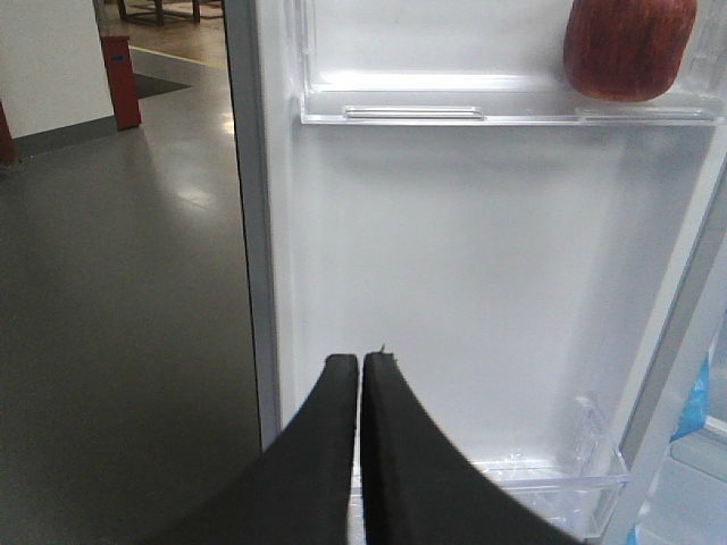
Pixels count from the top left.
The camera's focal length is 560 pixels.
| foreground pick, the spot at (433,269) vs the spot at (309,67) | The spot at (309,67). |
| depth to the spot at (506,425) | 53.7 cm. |
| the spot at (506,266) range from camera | 44.8 cm. |
